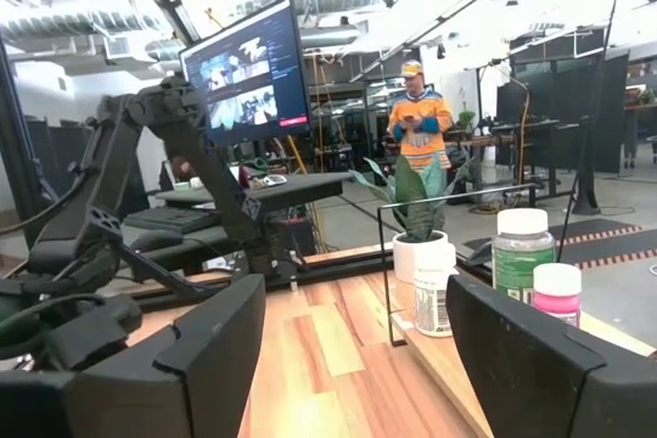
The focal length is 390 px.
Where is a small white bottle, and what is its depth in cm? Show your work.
Position in the image: (436, 263)
Edges: (429, 334), (438, 247)
Apparent size = √((438 - 429)² + (334 - 247)²) = 87 px
Physical size ≈ 9.6 cm
Depth = focal length × physical size / apparent size = 390 × 9.6 / 87 = 43.0 cm
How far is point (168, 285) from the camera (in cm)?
71.7
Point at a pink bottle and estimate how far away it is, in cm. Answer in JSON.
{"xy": [557, 275], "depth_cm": 34.9}
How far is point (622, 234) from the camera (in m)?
3.069
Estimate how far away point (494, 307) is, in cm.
8.2
